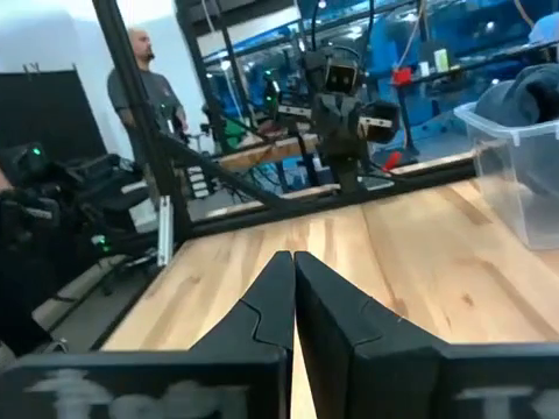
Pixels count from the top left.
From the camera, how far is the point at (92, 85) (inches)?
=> 130.3
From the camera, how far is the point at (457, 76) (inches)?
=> 171.0
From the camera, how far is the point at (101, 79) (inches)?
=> 130.1
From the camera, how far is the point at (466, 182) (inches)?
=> 28.3
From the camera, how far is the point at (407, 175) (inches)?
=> 31.5
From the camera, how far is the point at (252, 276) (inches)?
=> 22.7
